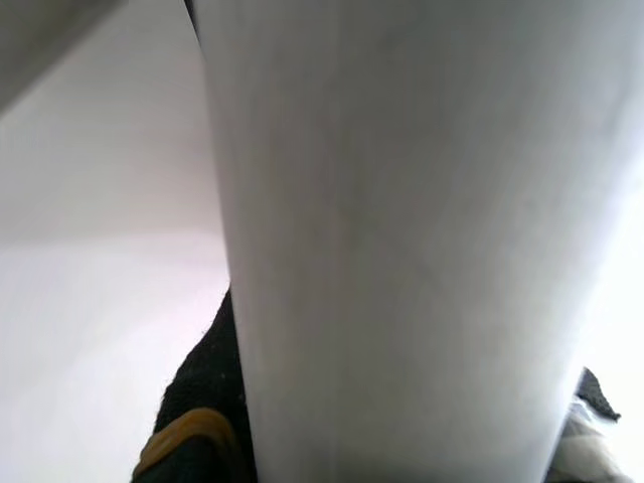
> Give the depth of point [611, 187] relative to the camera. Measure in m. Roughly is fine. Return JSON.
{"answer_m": 0.05}
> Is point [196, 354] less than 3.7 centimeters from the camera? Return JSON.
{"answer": false}
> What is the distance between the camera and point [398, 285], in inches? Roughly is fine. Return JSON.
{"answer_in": 2}
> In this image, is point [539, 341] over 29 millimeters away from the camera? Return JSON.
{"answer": true}
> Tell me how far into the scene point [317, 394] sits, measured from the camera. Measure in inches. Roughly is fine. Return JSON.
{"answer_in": 2}
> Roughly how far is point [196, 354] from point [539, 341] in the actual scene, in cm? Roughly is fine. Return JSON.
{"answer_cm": 5}
